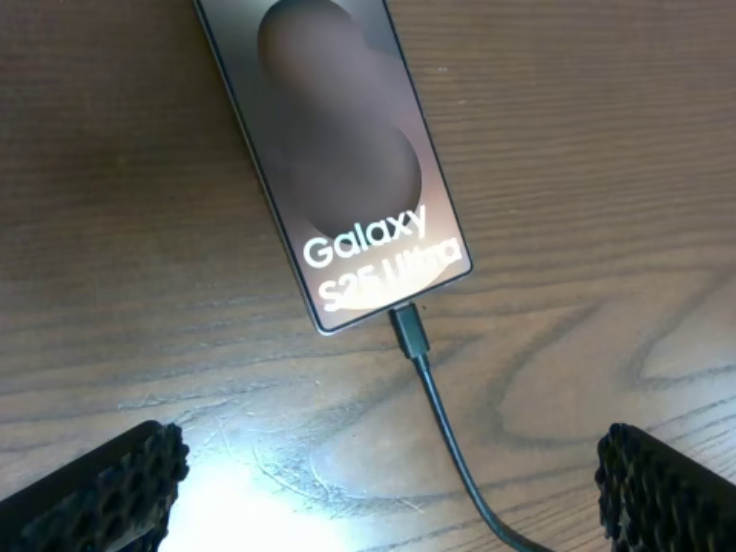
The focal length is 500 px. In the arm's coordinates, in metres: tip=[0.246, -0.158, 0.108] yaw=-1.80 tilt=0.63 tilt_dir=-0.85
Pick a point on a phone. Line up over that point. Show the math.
Phone: pixel (307, 52)
Where the gripper would land: (275, 370)
Gap right in the picture: about 0.008 m
Gap up in the picture: about 0.130 m
Picture right, in the arm's axes = (cos(yaw), sin(yaw)) = (cos(-1.80), sin(-1.80)) = (-0.227, -0.974)
Picture up, in the arm's axes = (-sin(yaw), cos(yaw)) = (0.974, -0.227)
Move = gap right * picture right + gap up * picture up = 0.008 * (-0.227, -0.974) + 0.130 * (0.974, -0.227) = (0.125, -0.037) m
Target = tip + move = (0.246, -0.158) + (0.125, -0.037) = (0.371, -0.195) m
Distance to move = sqrt(0.125^2 + (-0.037)^2) = 0.130 m
Lined up before moving (within 0.02 m)? 0.130 >= 0.02, so no
